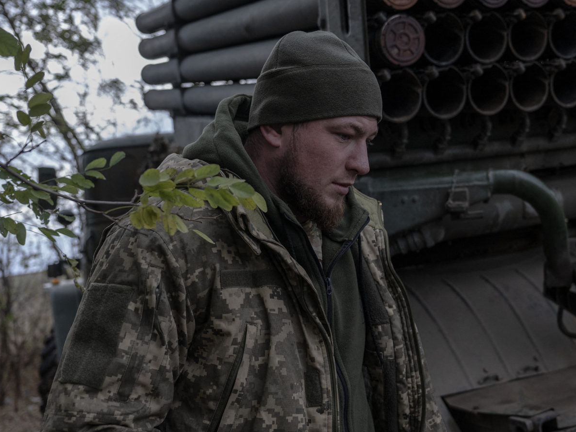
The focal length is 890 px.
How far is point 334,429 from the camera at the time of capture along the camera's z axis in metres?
2.26

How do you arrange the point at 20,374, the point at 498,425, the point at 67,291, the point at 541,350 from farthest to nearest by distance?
the point at 20,374
the point at 67,291
the point at 541,350
the point at 498,425

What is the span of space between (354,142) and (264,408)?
76 cm

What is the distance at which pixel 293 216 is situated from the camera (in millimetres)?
2373

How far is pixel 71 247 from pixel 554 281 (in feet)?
14.5

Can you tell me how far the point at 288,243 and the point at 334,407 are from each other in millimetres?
441

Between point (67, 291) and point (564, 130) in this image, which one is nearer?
point (564, 130)

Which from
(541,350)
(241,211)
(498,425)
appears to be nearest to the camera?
(241,211)

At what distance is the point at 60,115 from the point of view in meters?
8.63

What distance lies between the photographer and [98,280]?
2.12 metres

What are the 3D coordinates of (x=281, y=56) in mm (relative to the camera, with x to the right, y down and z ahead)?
(-15, -438, 2447)

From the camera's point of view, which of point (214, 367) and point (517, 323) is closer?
point (214, 367)

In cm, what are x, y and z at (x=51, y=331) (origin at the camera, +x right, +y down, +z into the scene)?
(-239, 118, 945)

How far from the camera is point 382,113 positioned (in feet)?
8.98

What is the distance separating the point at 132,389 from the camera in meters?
2.03

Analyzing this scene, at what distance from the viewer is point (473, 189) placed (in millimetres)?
3655

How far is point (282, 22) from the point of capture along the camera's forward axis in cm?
428

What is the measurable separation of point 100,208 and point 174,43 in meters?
1.27

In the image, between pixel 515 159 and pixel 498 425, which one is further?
pixel 515 159

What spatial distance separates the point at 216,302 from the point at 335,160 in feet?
1.71

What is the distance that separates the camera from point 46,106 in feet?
7.68

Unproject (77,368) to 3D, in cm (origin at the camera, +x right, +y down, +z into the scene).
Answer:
(-45, 33, 201)

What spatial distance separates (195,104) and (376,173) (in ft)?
7.31
